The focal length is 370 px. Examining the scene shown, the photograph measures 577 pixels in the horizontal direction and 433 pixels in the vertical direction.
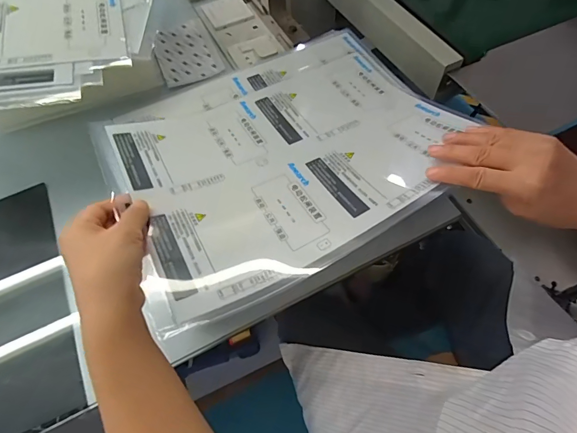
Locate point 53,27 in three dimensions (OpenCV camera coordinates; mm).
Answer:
(-294, -237, 468)

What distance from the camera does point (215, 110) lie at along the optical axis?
1.607 ft

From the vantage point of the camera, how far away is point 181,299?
1.022 feet

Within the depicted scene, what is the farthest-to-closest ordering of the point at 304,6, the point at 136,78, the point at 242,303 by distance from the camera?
the point at 304,6 → the point at 136,78 → the point at 242,303

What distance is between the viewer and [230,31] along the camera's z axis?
0.756m

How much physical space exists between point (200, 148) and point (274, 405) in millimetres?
783

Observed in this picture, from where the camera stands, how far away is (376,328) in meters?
0.616

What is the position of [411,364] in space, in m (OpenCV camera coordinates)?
(0.142, 0.170, 0.423)

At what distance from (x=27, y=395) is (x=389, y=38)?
1330 mm

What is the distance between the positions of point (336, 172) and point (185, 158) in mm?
174

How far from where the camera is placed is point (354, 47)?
549 millimetres

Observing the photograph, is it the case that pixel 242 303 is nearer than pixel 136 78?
Yes

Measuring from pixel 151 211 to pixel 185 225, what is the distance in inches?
1.48

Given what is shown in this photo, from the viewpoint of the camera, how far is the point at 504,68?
2.122 ft

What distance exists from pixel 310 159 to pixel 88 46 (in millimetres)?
310

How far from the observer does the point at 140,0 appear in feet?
1.627

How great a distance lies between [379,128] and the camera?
44.0cm

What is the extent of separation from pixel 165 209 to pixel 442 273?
1.552ft

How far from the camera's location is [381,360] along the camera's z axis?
447 mm

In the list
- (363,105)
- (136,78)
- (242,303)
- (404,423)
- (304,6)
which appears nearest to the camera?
(242,303)

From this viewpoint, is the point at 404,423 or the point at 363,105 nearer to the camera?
the point at 404,423

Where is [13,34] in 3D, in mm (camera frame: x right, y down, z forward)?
(-338, -224, 460)

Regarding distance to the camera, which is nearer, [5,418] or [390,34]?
[390,34]
